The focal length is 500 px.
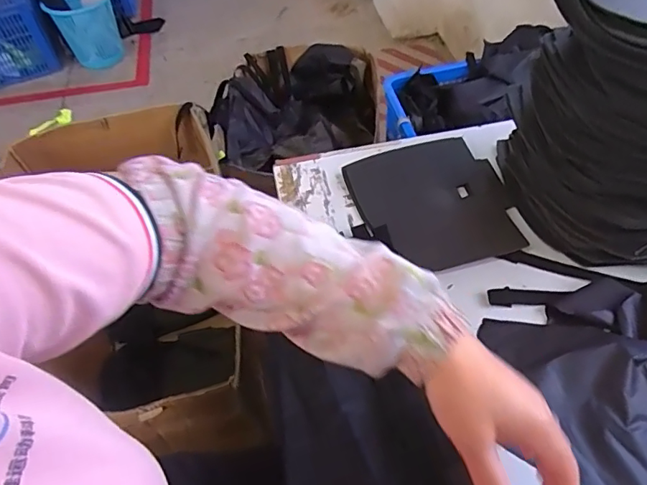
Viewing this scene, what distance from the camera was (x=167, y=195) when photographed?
334 millimetres

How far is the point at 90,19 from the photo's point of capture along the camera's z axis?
207.2 cm

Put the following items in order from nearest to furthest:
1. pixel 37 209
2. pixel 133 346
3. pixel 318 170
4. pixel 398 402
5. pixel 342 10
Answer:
pixel 37 209 → pixel 398 402 → pixel 318 170 → pixel 133 346 → pixel 342 10

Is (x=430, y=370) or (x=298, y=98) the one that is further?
(x=298, y=98)

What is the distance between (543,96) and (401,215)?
0.777 ft

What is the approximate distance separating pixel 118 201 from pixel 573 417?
0.465 m

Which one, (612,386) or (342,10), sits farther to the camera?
(342,10)

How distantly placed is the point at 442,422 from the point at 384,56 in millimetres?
2156

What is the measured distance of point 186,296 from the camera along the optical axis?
0.360 m

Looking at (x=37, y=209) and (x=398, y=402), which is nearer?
(x=37, y=209)

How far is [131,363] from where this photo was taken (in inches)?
53.39

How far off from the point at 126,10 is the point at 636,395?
256.1 cm

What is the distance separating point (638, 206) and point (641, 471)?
0.870ft

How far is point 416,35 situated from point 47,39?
1536mm

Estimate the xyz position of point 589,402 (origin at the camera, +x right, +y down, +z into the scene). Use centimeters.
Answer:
(27.0, 16.2, 49.4)

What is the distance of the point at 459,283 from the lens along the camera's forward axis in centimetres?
59.1

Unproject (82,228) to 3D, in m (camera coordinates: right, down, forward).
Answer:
(-0.133, -0.008, 0.284)

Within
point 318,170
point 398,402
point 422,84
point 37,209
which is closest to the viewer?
point 37,209

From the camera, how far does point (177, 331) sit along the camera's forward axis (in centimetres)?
136.7

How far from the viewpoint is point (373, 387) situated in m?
0.500

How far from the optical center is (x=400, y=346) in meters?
0.318

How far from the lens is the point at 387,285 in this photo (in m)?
0.329

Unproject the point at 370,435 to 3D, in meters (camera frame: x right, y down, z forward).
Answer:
(0.045, 0.184, 0.474)
